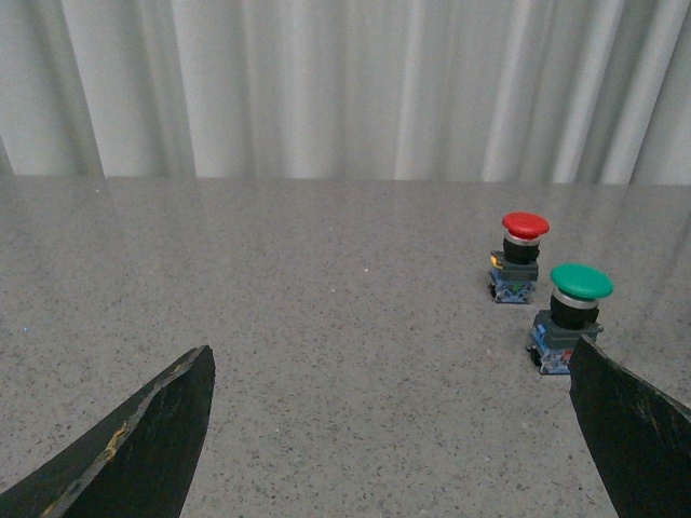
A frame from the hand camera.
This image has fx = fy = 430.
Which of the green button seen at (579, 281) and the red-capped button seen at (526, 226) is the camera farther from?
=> red-capped button
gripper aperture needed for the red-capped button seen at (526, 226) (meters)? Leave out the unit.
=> 0.037
